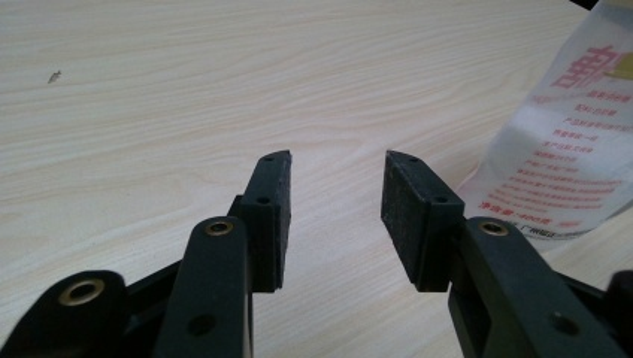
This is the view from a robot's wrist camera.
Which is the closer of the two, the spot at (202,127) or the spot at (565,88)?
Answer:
The spot at (565,88)
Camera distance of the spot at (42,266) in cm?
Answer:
Roughly 15.8 centimeters
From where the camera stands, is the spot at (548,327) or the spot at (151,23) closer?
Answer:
The spot at (548,327)
